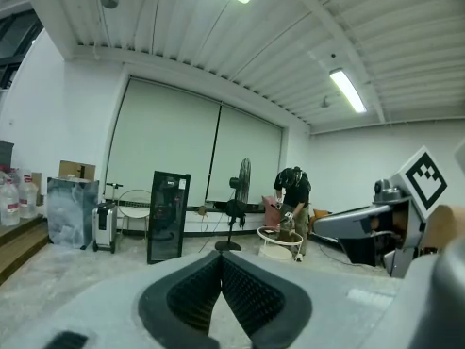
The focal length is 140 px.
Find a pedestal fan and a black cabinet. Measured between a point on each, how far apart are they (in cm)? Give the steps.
Pedestal fan: pixel (242, 197), depth ≈ 215.9 cm
Black cabinet: pixel (168, 218), depth ≈ 146.5 cm
Difference across the image ≈ 92.5 cm
Depth difference = 215.9 − 146.5 = 69.4 cm
Straight-line distance = √(difference across the image² + depth difference²) = √(92.5² + 69.4²) = 115.6 cm
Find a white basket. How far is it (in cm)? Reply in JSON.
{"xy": [281, 243], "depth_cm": 148.4}
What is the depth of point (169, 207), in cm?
146.3
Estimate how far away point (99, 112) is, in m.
1.652
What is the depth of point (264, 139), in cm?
320.9
